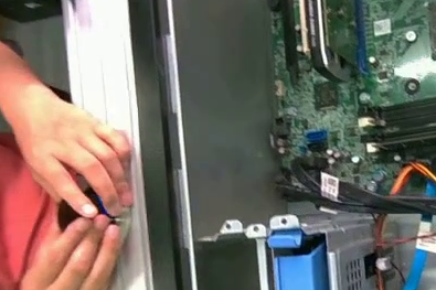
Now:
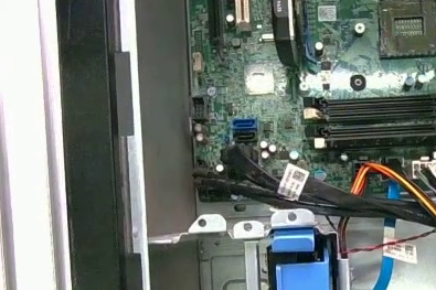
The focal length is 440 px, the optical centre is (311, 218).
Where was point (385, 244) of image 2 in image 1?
[419, 237]
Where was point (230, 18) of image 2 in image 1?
[299, 48]
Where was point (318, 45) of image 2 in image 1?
[371, 59]
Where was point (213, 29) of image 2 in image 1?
[289, 59]
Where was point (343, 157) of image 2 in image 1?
[396, 158]
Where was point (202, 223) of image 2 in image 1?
[228, 226]
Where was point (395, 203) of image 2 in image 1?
[427, 200]
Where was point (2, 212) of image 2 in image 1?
hidden
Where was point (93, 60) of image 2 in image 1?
[154, 122]
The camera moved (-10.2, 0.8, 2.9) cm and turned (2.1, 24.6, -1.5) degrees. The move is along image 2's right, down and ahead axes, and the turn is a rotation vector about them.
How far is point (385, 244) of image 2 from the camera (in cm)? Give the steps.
In image 1: (419, 237)
Lens distortion: small
Corrected for the turn = (419, 237) rotated by (-2.1, -24.6, 1.5) degrees = (226, 253)
Disparity in x = 226 − 385 = -159 px
Pixels from centre = 226 − 311 = -85 px
Depth = (focal length × move right − pixels from centre × move ahead) ÷ disparity = (440 × (-10.2) − (-85) × 2.9) ÷ (-159) = (-4488 − (-246.5)) ÷ (-159) = -4241.5 ÷ (-159) = 26.7 cm
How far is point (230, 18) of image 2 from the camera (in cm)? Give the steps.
In image 1: (299, 48)
Lens distortion: small
Corrected for the turn = (299, 48) rotated by (-2.1, -24.6, 1.5) degrees = (102, 46)
Disparity in x = 102 − 230 = -128 px
Pixels from centre = 102 − 311 = -209 px
Depth = (focal length × move right − pixels from centre × move ahead) ÷ disparity = (440 × (-10.2) − (-209) × 2.9) ÷ (-128) = (-4488 − (-606.1)) ÷ (-128) = -3881.9 ÷ (-128) = 30.3 cm
